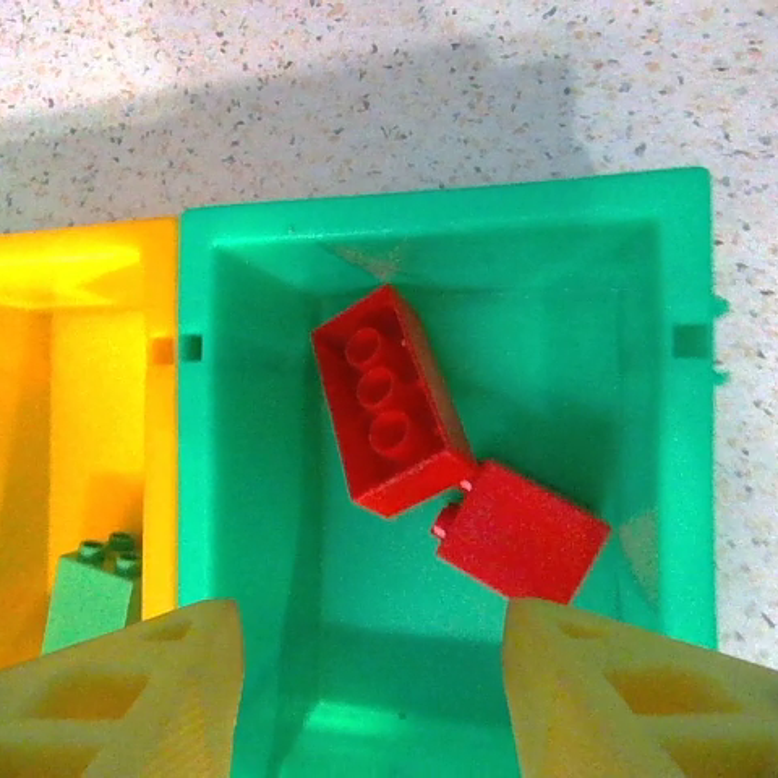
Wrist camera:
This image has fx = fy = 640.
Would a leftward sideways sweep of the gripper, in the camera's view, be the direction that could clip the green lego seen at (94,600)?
yes
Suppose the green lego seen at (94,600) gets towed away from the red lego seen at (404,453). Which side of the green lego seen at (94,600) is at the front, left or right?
left
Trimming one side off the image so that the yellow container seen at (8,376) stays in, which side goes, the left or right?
right
